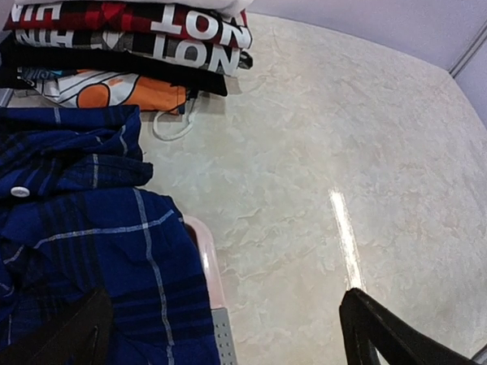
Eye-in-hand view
The arm's lateral step to align the jaws with the blue plaid shirt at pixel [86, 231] is 8.6 cm to the left.
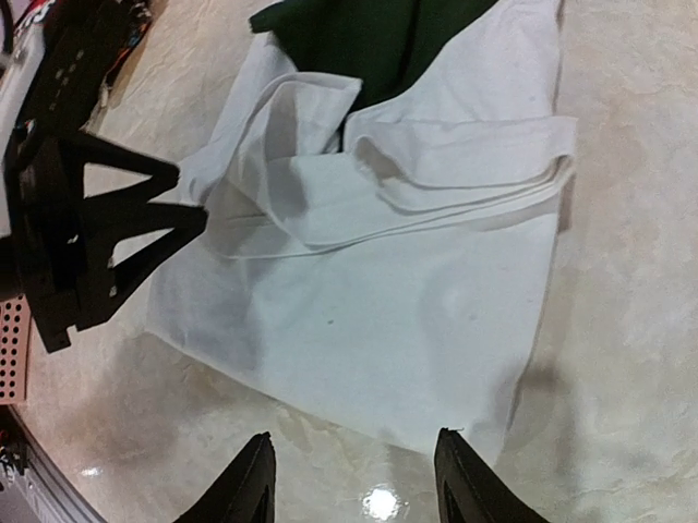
The arm's lateral step to align the jaws with the white cloth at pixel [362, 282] is 0.6 cm to the right.
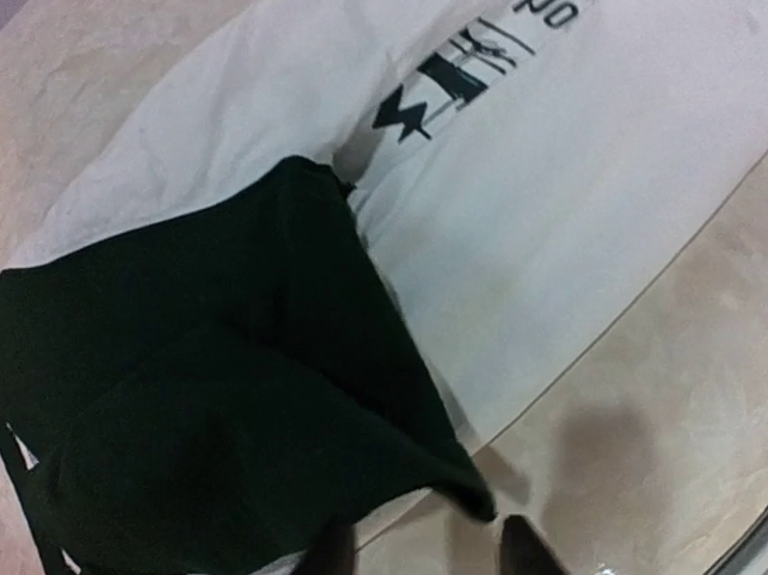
The arm's lateral step to align the jaws with the white cloth at pixel [515, 229] is 3.4 cm to the right.
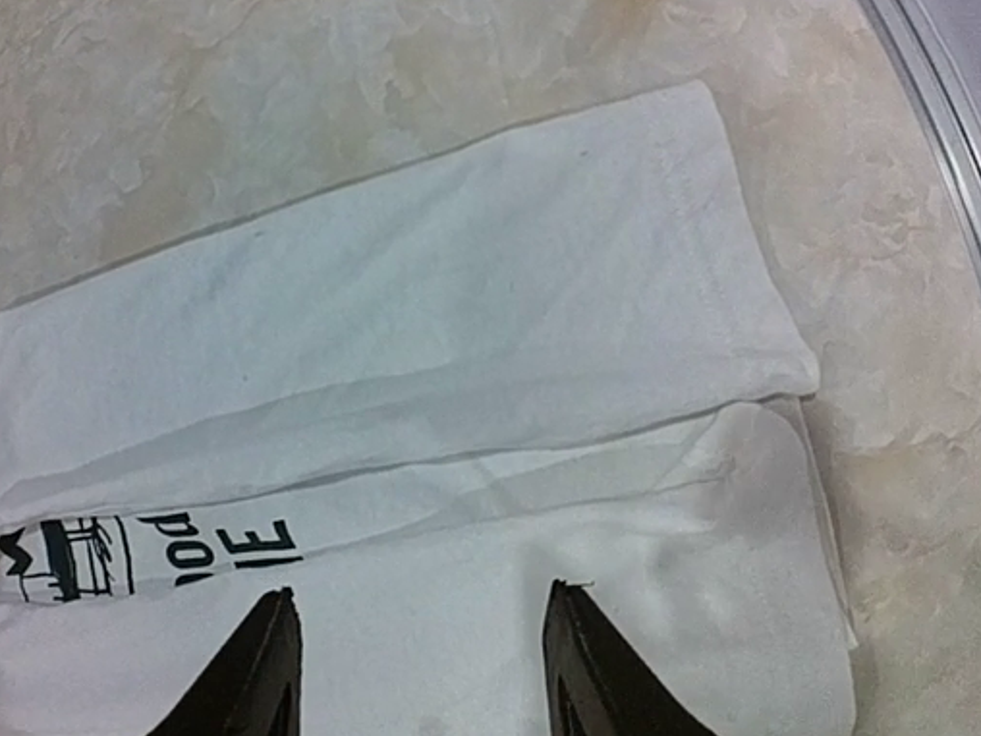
The arm's lateral step to align the jaws with the white cloth at pixel [551, 284] is 4.5 cm to the right.
